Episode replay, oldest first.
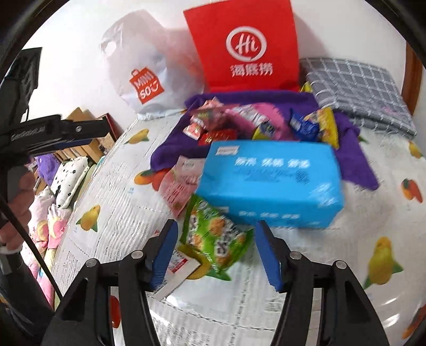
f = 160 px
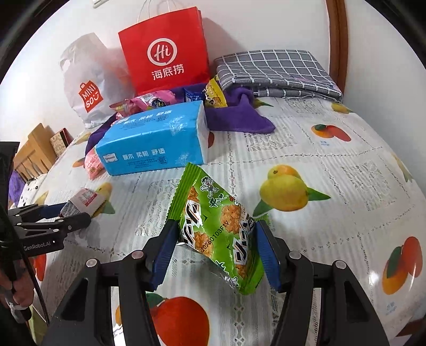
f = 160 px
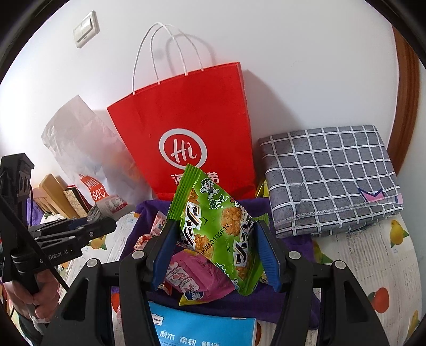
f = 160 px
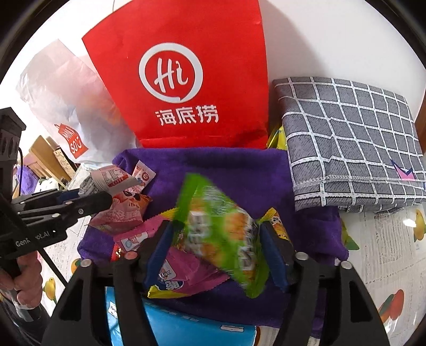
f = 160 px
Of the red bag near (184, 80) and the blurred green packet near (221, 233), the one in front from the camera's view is the blurred green packet.
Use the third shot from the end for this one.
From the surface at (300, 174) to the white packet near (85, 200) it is 28.1 cm.
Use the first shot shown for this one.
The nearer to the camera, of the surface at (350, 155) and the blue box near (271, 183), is the blue box near (271, 183).
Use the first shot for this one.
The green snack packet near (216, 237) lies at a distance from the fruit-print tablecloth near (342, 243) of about 15.1 cm.
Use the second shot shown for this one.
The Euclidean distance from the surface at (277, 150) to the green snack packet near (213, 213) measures 14.7 cm.
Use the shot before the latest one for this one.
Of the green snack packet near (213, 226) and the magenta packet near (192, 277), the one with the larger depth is the magenta packet.
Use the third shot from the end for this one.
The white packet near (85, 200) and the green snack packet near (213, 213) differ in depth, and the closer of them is the green snack packet.
